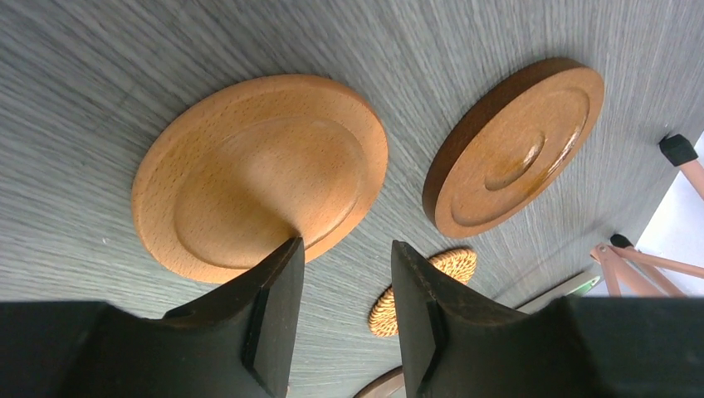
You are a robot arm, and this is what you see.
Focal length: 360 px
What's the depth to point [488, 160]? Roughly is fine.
7 in
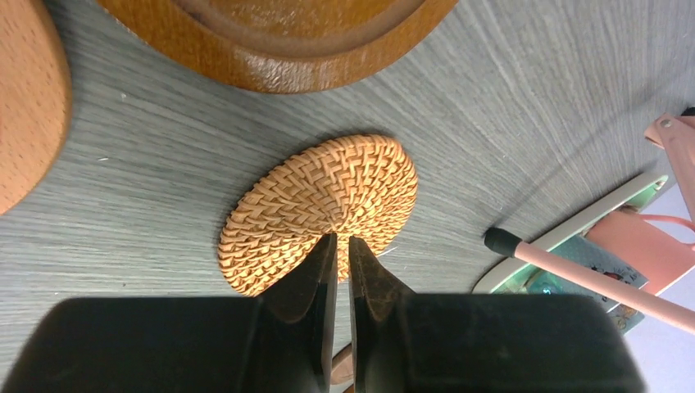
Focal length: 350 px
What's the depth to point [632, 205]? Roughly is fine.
19 in
